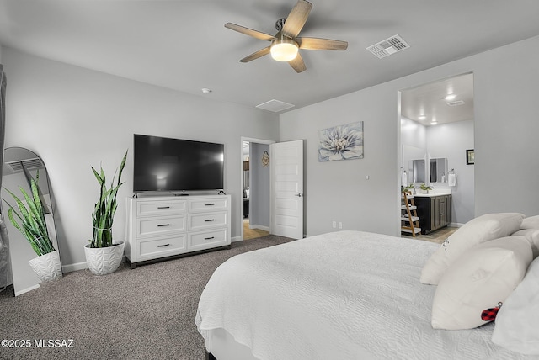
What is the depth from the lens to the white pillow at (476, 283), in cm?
79.3
